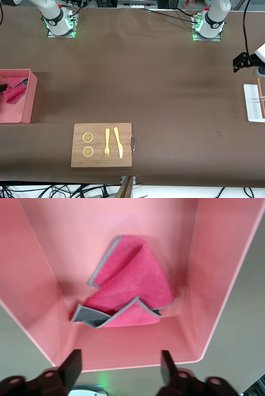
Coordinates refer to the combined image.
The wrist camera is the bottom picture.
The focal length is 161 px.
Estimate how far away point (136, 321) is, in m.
0.307
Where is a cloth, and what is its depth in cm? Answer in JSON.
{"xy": [130, 289], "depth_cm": 26.5}
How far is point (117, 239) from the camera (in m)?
0.224
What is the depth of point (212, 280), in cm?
19.7
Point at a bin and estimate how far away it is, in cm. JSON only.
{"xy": [219, 277], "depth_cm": 18.0}
